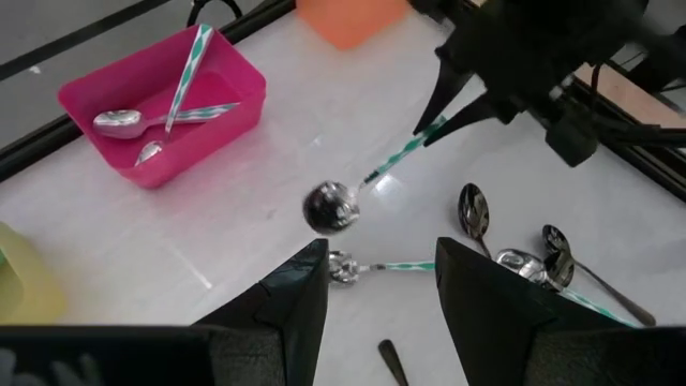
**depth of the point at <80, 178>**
Looks like 38.7 cm.

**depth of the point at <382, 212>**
Looks like 42.8 cm.

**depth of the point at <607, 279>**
Looks like 43.8 cm.

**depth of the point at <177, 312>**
Looks like 34.8 cm.

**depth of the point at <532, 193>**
Looks like 47.5 cm.

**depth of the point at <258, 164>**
Looks like 42.9 cm.

